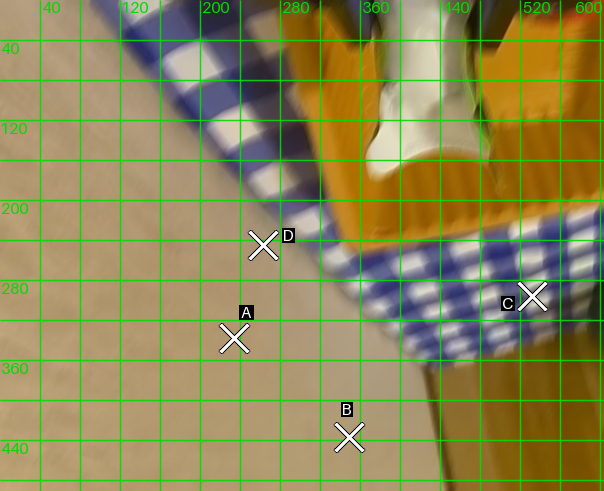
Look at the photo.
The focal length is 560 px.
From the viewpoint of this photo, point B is 0.44 m away.
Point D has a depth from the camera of 0.41 m.
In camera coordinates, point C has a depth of 0.59 m.
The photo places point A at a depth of 0.34 m.
